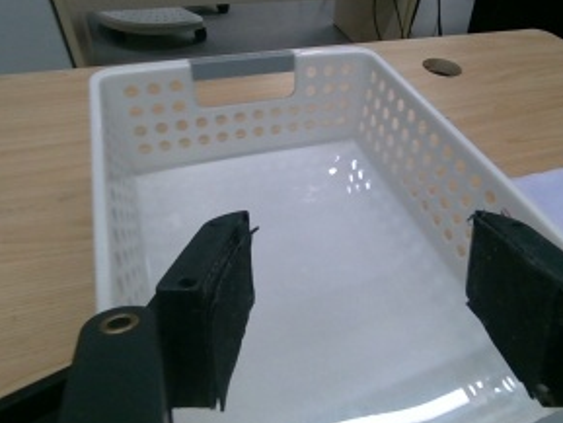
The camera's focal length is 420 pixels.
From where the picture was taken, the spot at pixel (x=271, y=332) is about twenty-five centimetres away.
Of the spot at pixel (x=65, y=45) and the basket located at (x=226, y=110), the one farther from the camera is the spot at pixel (x=65, y=45).
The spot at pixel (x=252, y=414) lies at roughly twenty-one centimetres from the camera.
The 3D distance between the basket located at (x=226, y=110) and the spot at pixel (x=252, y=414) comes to twenty-two centimetres.
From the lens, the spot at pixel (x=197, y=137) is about thirty-four centimetres away.
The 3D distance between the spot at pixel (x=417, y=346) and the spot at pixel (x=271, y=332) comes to nine centimetres.
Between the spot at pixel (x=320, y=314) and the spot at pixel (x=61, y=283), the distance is sixteen centimetres.
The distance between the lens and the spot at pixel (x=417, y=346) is twenty-four centimetres.
